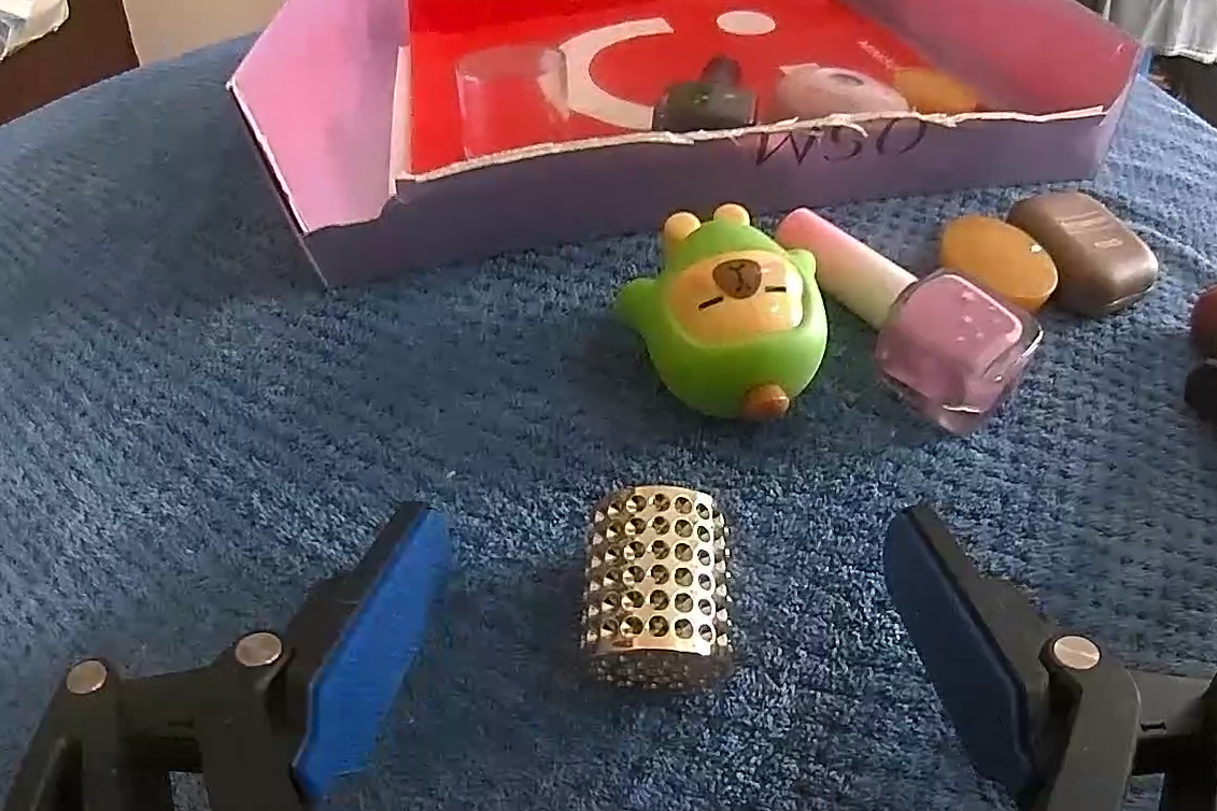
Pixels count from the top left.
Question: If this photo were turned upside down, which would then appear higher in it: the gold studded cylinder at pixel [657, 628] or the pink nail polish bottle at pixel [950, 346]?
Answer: the gold studded cylinder

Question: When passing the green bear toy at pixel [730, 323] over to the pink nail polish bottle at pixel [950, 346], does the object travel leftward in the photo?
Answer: no

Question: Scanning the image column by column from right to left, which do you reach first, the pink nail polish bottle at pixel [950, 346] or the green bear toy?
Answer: the pink nail polish bottle

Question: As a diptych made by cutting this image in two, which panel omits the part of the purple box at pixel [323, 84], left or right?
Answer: right

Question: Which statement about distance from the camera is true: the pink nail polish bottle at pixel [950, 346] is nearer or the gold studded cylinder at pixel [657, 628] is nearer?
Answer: the gold studded cylinder is nearer

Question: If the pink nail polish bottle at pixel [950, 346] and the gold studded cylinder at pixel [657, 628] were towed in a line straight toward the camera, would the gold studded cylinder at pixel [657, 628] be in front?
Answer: yes

